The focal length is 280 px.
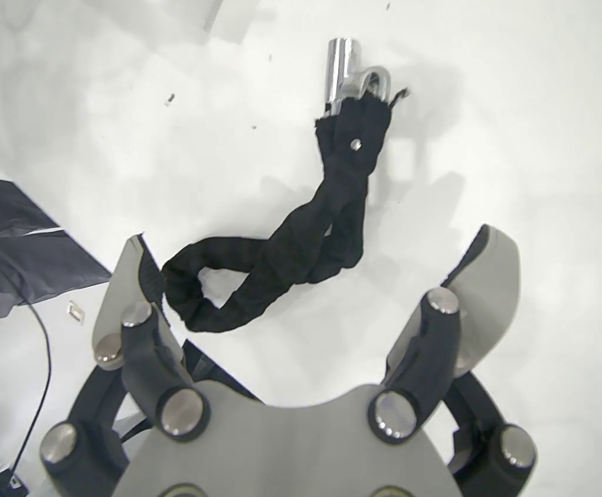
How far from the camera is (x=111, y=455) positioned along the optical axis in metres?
0.069

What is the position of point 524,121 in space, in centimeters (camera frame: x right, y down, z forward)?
(12.6, -7.1, 14.6)

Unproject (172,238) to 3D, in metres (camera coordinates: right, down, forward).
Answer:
(-0.125, -0.009, 0.270)

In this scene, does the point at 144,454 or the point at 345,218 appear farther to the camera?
the point at 345,218

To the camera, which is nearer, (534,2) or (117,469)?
(117,469)

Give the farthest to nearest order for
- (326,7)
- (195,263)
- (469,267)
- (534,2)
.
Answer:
(195,263) → (326,7) → (534,2) → (469,267)

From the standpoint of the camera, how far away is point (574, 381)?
0.193m

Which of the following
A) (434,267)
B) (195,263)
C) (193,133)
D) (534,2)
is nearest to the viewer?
(534,2)

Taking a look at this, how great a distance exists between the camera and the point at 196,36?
18.9cm

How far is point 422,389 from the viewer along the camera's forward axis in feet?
0.225

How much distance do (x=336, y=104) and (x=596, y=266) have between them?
18.7 cm

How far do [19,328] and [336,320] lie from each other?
3.477 m

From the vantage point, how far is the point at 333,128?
0.155m

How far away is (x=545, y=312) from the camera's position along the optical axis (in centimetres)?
18.3

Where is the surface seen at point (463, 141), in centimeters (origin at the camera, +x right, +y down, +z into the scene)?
(9.7, -6.4, 16.1)

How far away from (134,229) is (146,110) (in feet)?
0.392

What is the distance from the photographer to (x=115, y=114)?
0.784ft

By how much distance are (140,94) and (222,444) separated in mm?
265

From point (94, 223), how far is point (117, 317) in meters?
0.277

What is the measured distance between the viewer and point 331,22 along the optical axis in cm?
15.8

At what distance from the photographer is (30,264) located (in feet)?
2.393

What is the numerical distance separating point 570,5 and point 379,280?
0.194m

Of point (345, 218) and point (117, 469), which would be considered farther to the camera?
point (345, 218)
